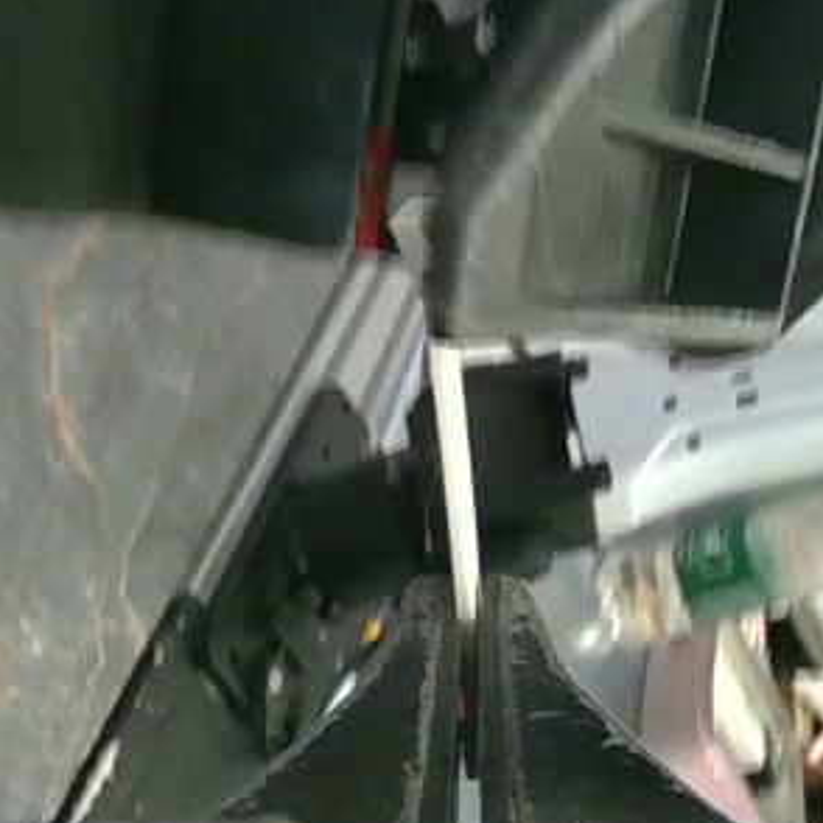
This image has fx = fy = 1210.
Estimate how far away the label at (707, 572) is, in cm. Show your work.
Physical size ≈ 6.5 cm
Endpoints: (675, 580), (765, 559)
Size in the image = √((765 − 675)² + (580 − 559)²) = 92 px
Distance = focal length × physical size / size in the image = 1210 × 6.5 / 92 = 85.5 cm
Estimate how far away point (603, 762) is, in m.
0.09
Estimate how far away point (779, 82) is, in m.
0.16
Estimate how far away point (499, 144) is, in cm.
11.0
